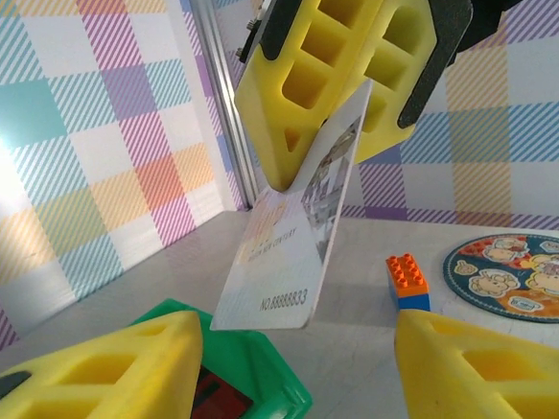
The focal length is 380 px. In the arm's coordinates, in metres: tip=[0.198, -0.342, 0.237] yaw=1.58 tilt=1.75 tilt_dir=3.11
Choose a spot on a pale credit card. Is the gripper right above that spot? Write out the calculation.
Pale credit card: at (298, 247)
Where the gripper would land: (297, 332)
Gap right in the image ~ 0.005 m
Gap up in the image ~ -0.008 m, after correcting for the viewing angle (in raw pixels, the point is above the landing spot)
Image right, in the arm's axes = (cos(yaw), sin(yaw)) = (cos(1.58), sin(1.58)) = (-0.009, 1.000)
Image up, in the arm's axes = (-sin(yaw), cos(yaw)) = (-1.000, -0.009)
Move = gap right * image right + gap up * image up = 0.005 * (-0.009, 1.000) + (-0.008) * (-1.000, -0.009) = (0.008, 0.005) m
Target = tip + move = (0.198, -0.342) + (0.008, 0.005) = (0.206, -0.337) m
Length of the move = sqrt(0.008**2 + 0.005**2) = 0.009 m
Lined up (within 0.02 m)? 0.009 < 0.02, so yes
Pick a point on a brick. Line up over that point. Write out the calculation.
Brick: at (407, 280)
Where the gripper would land: (297, 332)
Gap right in the image ~ 0.091 m
Gap up in the image ~ 0.272 m
Image right, in the arm's axes = (cos(yaw), sin(yaw)) = (cos(1.58), sin(1.58)) = (-0.009, 1.000)
Image up, in the arm's axes = (-sin(yaw), cos(yaw)) = (-1.000, -0.009)
Move = gap right * image right + gap up * image up = 0.091 * (-0.009, 1.000) + 0.272 * (-1.000, -0.009) = (-0.273, 0.089) m
Target = tip + move = (0.198, -0.342) + (-0.273, 0.089) = (-0.075, -0.253) m
Length of the move = sqrt((-0.273)**2 + 0.089**2) = 0.287 m
Lined up already (within 0.02 m)? 0.287 >= 0.02, so no
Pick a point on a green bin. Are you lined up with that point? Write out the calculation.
Green bin: at (272, 381)
Where the gripper would land: (297, 332)
Gap right in the image ~ -0.051 m
Gap up in the image ~ 0.176 m, after correcting for the viewing angle (in raw pixels, the point is below the landing spot)
Image right, in the arm's axes = (cos(yaw), sin(yaw)) = (cos(1.58), sin(1.58)) = (-0.009, 1.000)
Image up, in the arm's axes = (-sin(yaw), cos(yaw)) = (-1.000, -0.009)
Move = gap right * image right + gap up * image up = -0.051 * (-0.009, 1.000) + 0.176 * (-1.000, -0.009) = (-0.176, -0.053) m
Target = tip + move = (0.198, -0.342) + (-0.176, -0.053) = (0.022, -0.395) m
Length of the move = sqrt((-0.176)**2 + (-0.053)**2) = 0.184 m
Lined up (within 0.02 m)? 0.184 >= 0.02, so no
